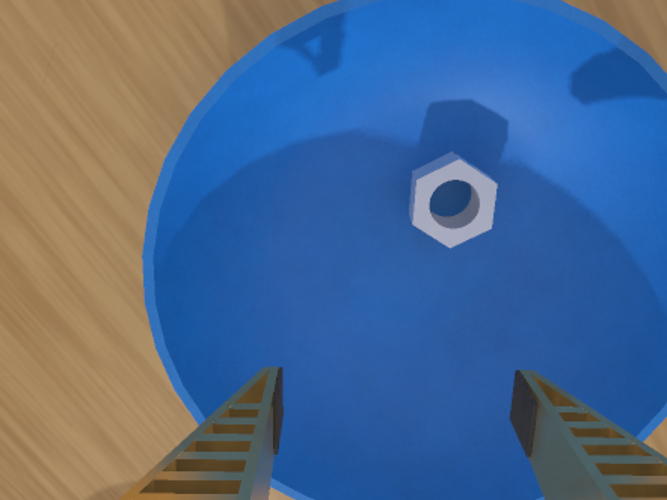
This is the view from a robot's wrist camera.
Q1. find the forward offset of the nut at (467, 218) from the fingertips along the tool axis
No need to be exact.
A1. 5 cm

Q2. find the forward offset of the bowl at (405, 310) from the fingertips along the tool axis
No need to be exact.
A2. 6 cm

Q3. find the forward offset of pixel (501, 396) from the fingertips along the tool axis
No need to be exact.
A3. 4 cm

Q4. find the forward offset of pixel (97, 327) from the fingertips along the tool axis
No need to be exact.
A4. 6 cm

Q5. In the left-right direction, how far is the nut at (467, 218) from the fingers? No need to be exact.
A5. right: 3 cm

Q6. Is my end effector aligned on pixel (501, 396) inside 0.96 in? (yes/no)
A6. no

